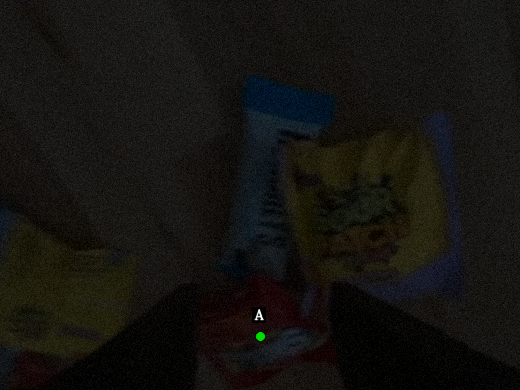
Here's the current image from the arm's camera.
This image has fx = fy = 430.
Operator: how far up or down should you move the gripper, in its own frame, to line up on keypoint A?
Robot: 6.2 cm down
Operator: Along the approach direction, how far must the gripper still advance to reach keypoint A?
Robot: Roughly 7.4 cm
